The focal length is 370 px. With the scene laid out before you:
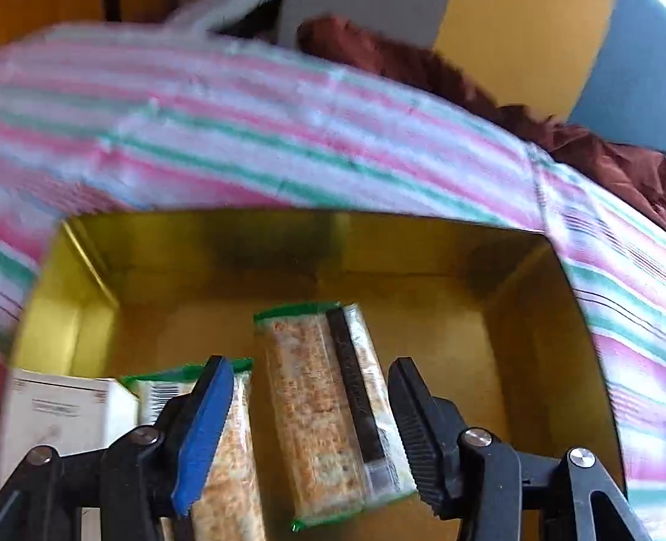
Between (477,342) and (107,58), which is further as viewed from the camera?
(107,58)

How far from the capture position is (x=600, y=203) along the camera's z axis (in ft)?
1.090

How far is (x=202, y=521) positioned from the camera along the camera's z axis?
113mm

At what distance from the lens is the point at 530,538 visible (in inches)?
5.67

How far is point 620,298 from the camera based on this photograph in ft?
0.848

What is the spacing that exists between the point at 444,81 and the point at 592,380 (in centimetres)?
39.9

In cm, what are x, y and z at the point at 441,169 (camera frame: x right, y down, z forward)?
(9.0, -8.3, 28.9)

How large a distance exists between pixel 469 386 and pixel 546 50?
0.838 m

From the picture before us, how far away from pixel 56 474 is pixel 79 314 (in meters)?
0.141

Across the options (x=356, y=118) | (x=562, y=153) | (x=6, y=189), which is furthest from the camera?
(x=562, y=153)

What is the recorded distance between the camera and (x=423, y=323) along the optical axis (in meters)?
0.207

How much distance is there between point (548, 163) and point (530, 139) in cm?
4.5

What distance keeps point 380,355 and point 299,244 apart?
7.3 cm

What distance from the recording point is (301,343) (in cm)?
16.9

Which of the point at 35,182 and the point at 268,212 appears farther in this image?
the point at 35,182

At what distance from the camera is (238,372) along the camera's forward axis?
162 millimetres

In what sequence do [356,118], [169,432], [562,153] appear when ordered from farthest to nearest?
1. [562,153]
2. [356,118]
3. [169,432]

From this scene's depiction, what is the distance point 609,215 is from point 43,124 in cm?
59.3

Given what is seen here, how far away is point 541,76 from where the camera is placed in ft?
2.243

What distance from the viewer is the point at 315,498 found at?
0.433 ft

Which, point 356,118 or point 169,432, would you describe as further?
point 356,118

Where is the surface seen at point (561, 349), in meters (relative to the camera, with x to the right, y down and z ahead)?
(0.131, 0.045, 0.178)

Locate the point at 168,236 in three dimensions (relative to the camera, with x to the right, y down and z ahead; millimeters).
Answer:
(-84, -18, 176)
